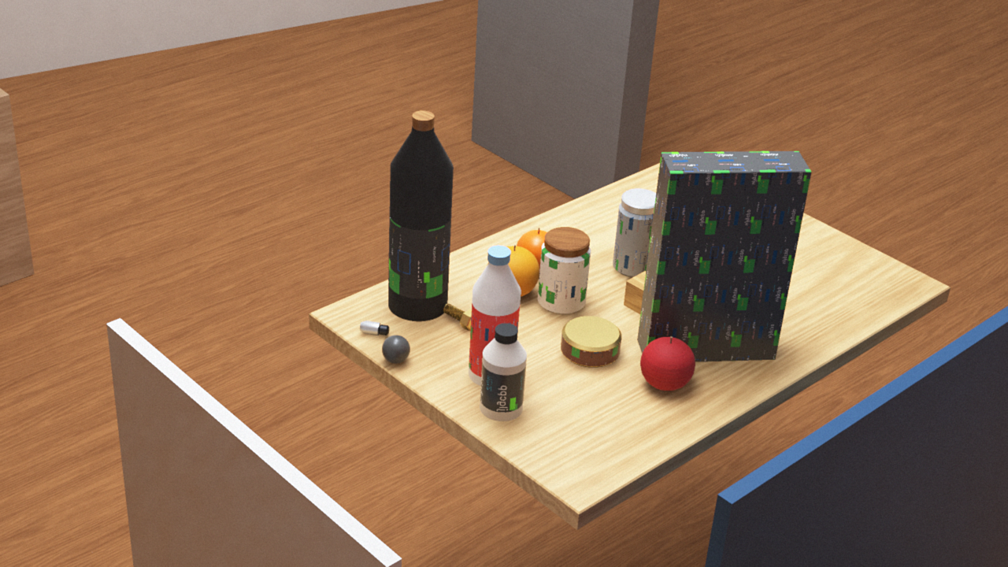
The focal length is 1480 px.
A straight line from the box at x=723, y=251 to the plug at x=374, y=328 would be 0.50m long.
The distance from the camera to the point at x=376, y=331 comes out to 2.10m.
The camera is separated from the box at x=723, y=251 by 2.00m.
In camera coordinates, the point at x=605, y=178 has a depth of 3.70m.
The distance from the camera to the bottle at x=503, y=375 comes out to 1.92m.
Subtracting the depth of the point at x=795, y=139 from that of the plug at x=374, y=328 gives -2.08m.
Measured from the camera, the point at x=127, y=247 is 3.51m away.
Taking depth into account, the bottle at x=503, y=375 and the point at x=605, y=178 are 1.84m apart.
